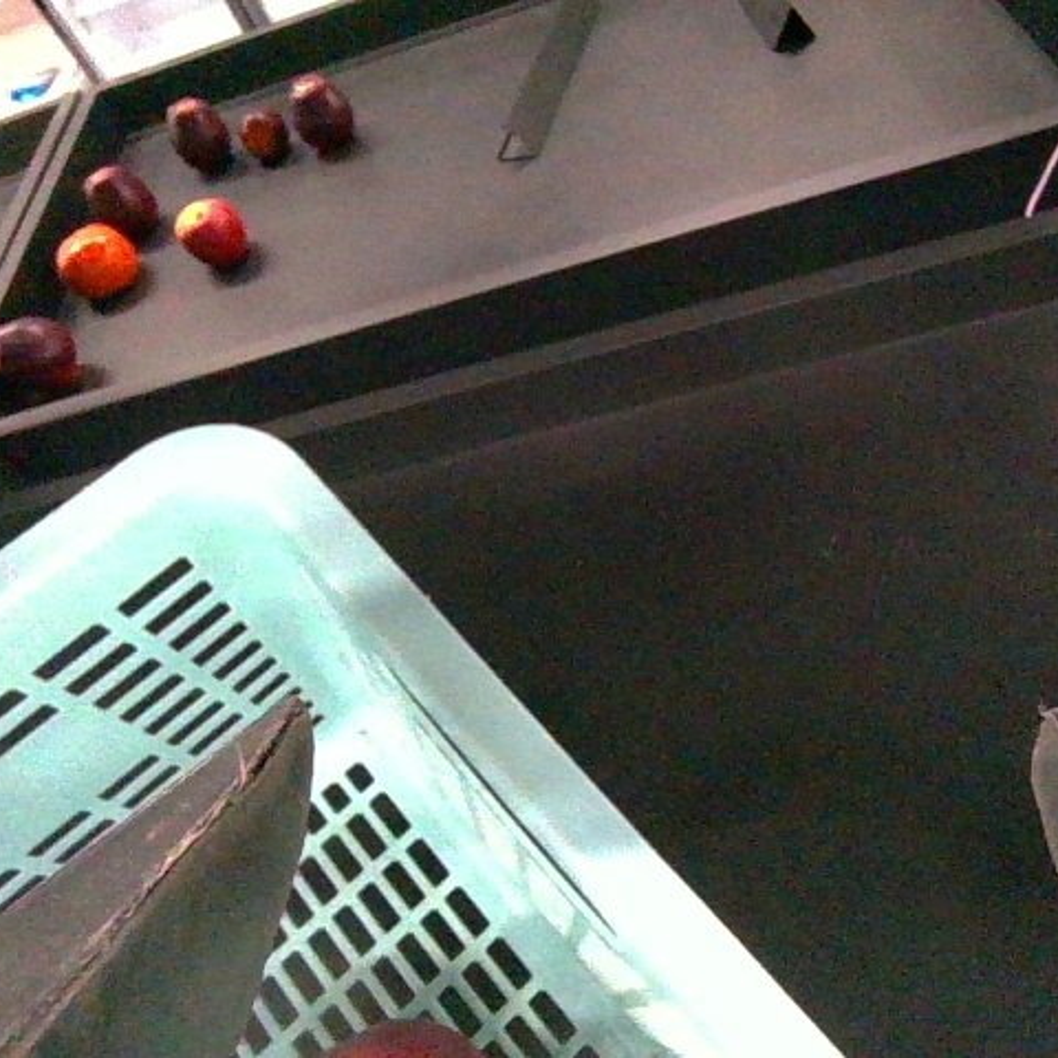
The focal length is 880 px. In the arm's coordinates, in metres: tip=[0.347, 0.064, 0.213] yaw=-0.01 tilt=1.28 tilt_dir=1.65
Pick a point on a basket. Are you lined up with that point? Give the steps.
Basket: pixel (474, 893)
Spot straight below the gripper: (786, 1007)
Gap right in the picture ≈ -0.139 m
Gap up in the picture ≈ 0.093 m
Picture right, in the arm's axes = (cos(yaw), sin(yaw)) = (cos(-0.01), sin(-0.01)) = (1.000, -0.010)
Picture up, in the arm's axes = (-sin(yaw), cos(yaw)) = (0.010, 1.000)
Move = gap right × picture right + gap up × picture up = -0.139 × (1.000, -0.010) + 0.093 × (0.010, 1.000) = (-0.138, 0.094) m
Goal = tip + move = (0.347, 0.064) + (-0.138, 0.094) = (0.209, 0.158) m
Length of the move = √((-0.138)² + 0.094²) = 0.167 m
Lined up (within 0.02 m)? 0.167 ≥ 0.02, so no
